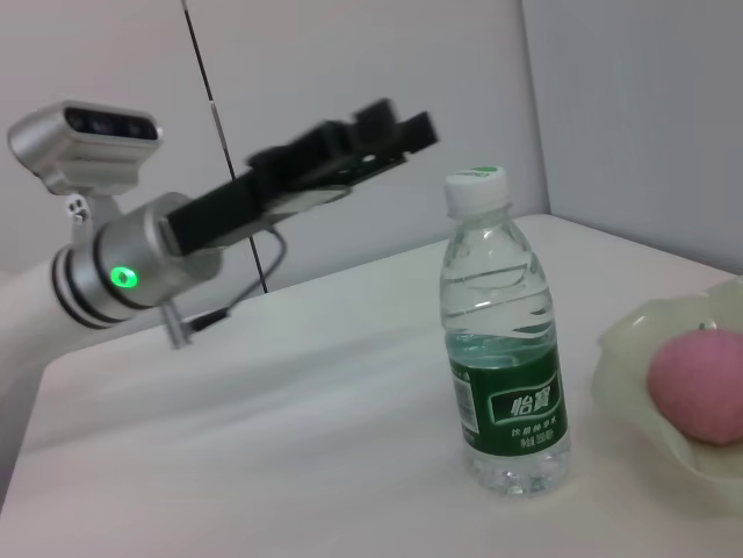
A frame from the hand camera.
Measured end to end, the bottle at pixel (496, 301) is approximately 18.0 centimeters.
